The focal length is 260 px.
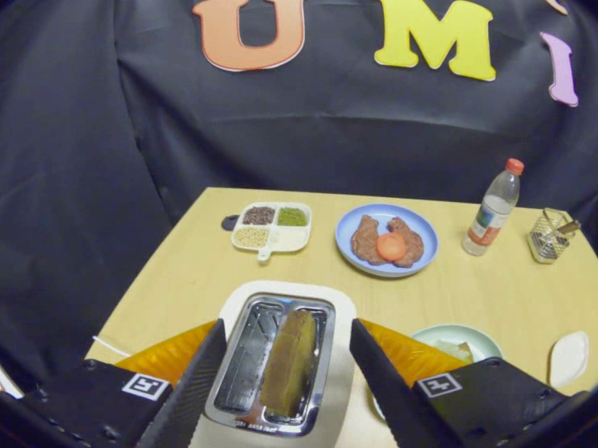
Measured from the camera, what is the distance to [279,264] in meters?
0.477

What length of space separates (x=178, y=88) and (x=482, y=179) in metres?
0.975

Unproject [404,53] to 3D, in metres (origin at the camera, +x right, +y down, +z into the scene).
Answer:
(0.281, -0.501, 0.480)

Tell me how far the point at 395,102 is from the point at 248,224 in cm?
52.1

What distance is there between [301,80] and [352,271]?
54.5 cm

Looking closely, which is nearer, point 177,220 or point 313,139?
point 313,139

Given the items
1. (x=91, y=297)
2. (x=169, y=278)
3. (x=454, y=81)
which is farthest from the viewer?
(x=91, y=297)

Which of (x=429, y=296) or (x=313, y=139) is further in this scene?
(x=313, y=139)

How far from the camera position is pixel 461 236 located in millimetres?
508

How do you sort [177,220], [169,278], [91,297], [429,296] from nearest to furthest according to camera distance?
[429,296], [169,278], [91,297], [177,220]

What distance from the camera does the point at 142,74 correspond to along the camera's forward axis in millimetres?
510

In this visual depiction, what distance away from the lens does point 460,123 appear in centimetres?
57.5

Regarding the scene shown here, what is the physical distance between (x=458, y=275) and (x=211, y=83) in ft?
2.610

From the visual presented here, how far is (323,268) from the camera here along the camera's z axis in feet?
1.531

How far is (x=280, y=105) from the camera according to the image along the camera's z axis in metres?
0.622

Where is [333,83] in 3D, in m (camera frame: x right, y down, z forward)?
(0.093, -0.415, 0.572)

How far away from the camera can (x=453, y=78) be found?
0.492 metres

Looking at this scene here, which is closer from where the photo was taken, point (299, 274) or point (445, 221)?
point (299, 274)

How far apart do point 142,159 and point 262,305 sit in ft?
2.440

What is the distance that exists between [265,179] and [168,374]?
73.7 cm

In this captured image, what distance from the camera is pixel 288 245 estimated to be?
19.48 inches

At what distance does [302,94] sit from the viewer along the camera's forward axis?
1.964ft

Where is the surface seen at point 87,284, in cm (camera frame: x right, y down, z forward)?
(-64.5, 22.7, 57.2)
